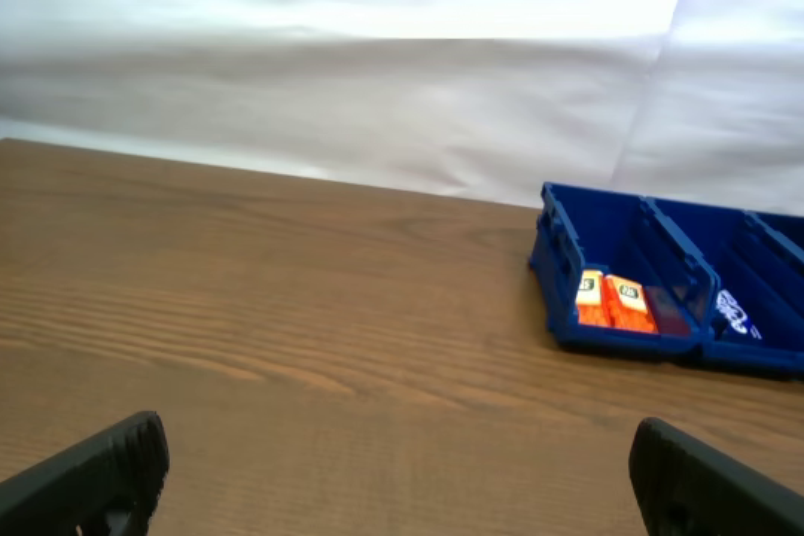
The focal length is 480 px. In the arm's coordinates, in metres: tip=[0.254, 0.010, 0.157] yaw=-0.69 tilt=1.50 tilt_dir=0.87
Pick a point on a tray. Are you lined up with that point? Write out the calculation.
Tray: pixel (637, 341)
Where the gripper would land if lowered straight down: below the picture
Offset right in the picture ≈ 0.191 m
Offset up in the picture ≈ 0.233 m
Picture right, in the arm's axes = (cos(yaw), sin(yaw)) = (cos(-0.69), sin(-0.69)) = (0.771, -0.637)
Picture up, in the arm's axes = (-sin(yaw), cos(yaw)) = (0.637, 0.771)
Move = offset right × picture right + offset up × picture up = 0.191 × (0.771, -0.637) + 0.233 × (0.637, 0.771) = (0.296, 0.058) m
New position = tip + move = (0.254, 0.010) + (0.296, 0.058) = (0.550, 0.068) m
Length of the move = √(0.296² + 0.058²) = 0.302 m
Lined up (within 0.02 m)? 0.302 ≥ 0.02, so no
